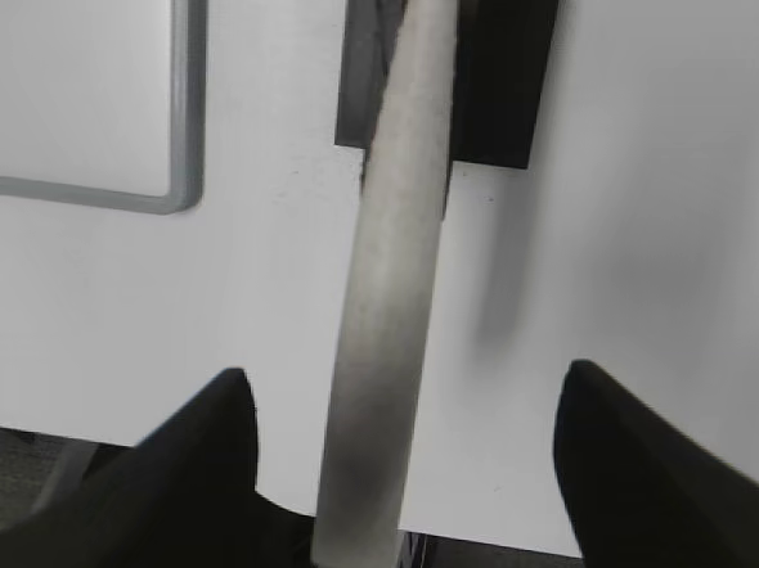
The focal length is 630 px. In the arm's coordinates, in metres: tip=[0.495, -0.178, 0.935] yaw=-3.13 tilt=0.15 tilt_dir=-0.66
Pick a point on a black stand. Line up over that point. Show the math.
Black stand: at (502, 77)
Going straight down, the gripper lands at: (411, 396)
Error right in the picture ≈ 0.021 m
Error up in the picture ≈ 0.060 m
Picture right, in the arm's axes = (cos(yaw), sin(yaw)) = (cos(-3.13), sin(-3.13)) = (-1.000, -0.012)
Picture up, in the arm's axes = (-sin(yaw), cos(yaw)) = (0.012, -1.000)
Move = error right × picture right + error up × picture up = 0.021 × (-1.000, -0.012) + 0.060 × (0.012, -1.000) = (-0.020, -0.060) m
New position = tip + move = (0.495, -0.178) + (-0.020, -0.060) = (0.475, -0.238) m
Length of the move = √((-0.020)² + (-0.060)²) = 0.063 m
Lined up before the move (within 0.02 m)? 0.063 ≥ 0.02, so no
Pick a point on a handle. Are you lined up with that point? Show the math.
Handle: at (386, 297)
Going straight down, the gripper lands at: (411, 396)
Error right in the picture ≈ -0.006 m
Error up in the picture ≈ 0.021 m
Picture right, in the arm's axes = (cos(yaw), sin(yaw)) = (cos(-3.13), sin(-3.13)) = (-1.000, -0.012)
Picture up, in the arm's axes = (-sin(yaw), cos(yaw)) = (0.012, -1.000)
Move = error right × picture right + error up × picture up = -0.006 × (-1.000, -0.012) + 0.021 × (0.012, -1.000) = (0.006, -0.021) m
New position = tip + move = (0.495, -0.178) + (0.006, -0.021) = (0.501, -0.199) m
Length of the move = √(0.006² + (-0.021)²) = 0.022 m
Lined up (within 0.02 m)? 0.022 ≥ 0.02, so no
